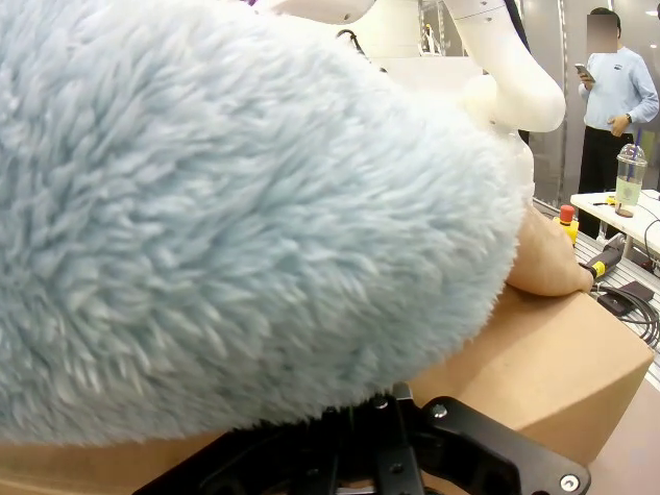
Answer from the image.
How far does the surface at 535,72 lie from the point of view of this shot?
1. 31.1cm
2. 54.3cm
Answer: 2
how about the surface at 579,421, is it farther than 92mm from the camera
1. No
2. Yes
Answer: 2
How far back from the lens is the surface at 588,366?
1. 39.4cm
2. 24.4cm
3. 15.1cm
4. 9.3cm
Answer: 3
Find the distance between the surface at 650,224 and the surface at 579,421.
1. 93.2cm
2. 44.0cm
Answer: 1
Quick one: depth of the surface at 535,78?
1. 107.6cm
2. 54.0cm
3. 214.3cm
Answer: 2
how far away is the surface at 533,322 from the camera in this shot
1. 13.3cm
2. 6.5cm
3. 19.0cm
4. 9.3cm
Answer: 3
